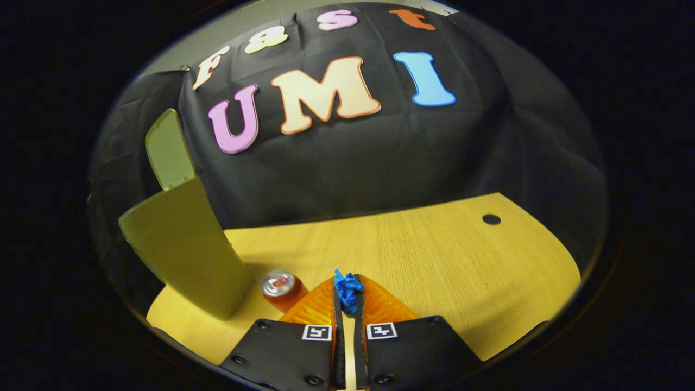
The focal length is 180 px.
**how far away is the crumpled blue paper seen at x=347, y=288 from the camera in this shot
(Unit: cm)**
11.7 cm

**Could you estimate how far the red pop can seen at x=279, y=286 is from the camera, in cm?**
19.5 cm

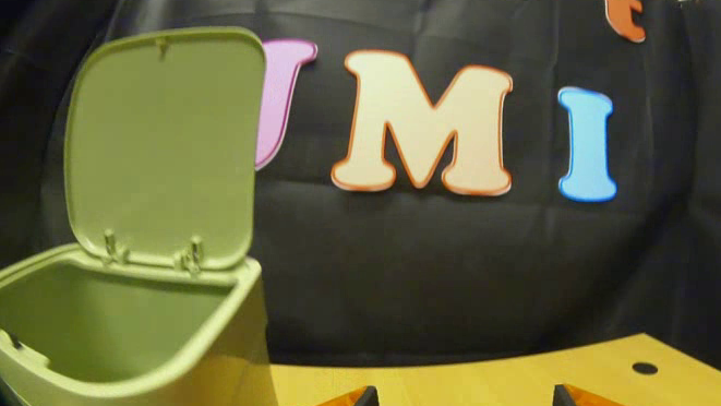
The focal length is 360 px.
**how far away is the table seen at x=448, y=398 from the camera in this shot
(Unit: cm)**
41.6 cm

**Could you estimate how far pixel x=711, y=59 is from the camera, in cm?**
50.7 cm

